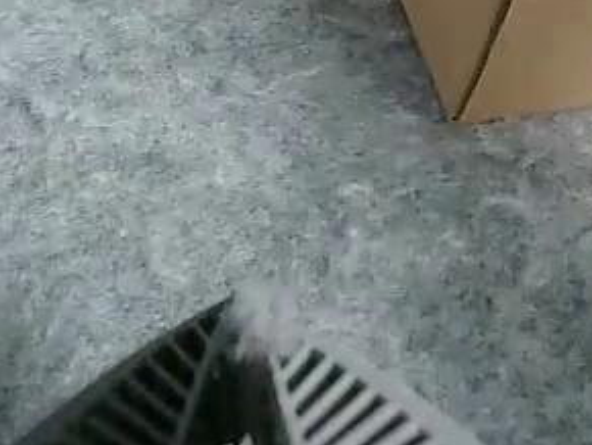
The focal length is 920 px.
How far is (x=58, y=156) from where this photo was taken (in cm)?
21.4

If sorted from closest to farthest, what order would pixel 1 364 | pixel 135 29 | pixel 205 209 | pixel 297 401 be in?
pixel 297 401 < pixel 1 364 < pixel 205 209 < pixel 135 29

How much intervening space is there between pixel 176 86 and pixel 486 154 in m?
0.078

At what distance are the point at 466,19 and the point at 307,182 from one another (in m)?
0.052

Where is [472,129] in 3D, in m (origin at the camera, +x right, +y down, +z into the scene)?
(0.044, -0.023, 0.228)

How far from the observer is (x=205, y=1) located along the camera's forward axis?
243 millimetres

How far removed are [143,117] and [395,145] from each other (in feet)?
0.201

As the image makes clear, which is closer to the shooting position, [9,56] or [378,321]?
[378,321]

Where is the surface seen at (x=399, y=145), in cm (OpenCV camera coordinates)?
(2.5, -1.9, 22.3)

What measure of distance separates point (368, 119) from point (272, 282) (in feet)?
0.169

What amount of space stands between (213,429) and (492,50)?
4.65 inches

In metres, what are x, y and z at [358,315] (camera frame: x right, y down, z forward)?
(0.013, 0.020, 0.199)

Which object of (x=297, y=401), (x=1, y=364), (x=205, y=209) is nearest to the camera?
(x=297, y=401)

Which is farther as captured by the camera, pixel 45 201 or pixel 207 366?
pixel 45 201

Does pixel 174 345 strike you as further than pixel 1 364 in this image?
No

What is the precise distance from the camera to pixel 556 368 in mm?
197

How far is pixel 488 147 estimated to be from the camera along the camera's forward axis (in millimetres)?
225

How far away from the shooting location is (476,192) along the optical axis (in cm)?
21.8

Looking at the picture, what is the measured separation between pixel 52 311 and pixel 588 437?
0.114m

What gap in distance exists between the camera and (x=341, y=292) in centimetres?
20.2

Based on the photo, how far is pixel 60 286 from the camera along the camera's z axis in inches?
7.75

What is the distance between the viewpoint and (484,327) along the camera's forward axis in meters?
0.200

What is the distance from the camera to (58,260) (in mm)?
200
